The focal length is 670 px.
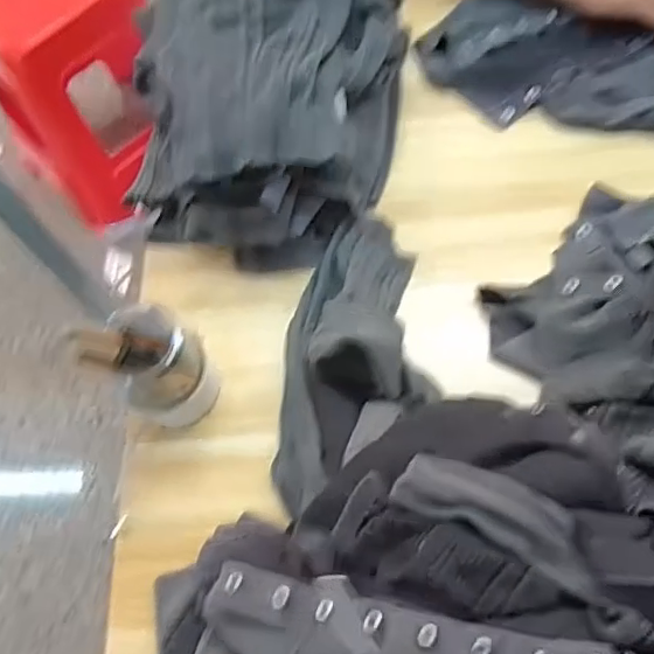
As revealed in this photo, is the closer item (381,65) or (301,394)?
(301,394)

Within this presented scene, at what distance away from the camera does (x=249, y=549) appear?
1.728 ft

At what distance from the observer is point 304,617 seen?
18.91 inches

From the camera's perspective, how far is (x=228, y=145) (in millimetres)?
606

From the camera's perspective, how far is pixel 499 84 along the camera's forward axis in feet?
2.499

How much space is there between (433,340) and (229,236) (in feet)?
0.763

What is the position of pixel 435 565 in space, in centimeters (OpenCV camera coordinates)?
(7.4, 16.3, 46.1)

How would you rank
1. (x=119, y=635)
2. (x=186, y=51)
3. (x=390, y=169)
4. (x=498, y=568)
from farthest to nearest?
(x=390, y=169)
(x=186, y=51)
(x=119, y=635)
(x=498, y=568)

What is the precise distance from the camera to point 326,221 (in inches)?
27.15

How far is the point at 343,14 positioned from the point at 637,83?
1.096 ft

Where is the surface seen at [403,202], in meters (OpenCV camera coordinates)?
(0.083, -0.135, 0.720)

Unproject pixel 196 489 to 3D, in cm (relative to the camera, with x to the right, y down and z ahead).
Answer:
(-11.8, 14.7, 61.9)

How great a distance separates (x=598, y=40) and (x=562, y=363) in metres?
0.422

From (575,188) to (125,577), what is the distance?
1.921 feet

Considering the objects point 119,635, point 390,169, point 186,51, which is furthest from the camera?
point 390,169

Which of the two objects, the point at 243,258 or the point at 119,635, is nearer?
the point at 119,635

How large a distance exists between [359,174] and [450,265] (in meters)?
0.132

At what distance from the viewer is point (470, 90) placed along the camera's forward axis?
30.11 inches

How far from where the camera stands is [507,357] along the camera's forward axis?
0.620 meters

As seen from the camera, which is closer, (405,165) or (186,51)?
(186,51)

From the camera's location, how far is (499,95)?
0.753 metres

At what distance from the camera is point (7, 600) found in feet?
4.261

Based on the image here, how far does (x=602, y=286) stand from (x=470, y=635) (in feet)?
1.017
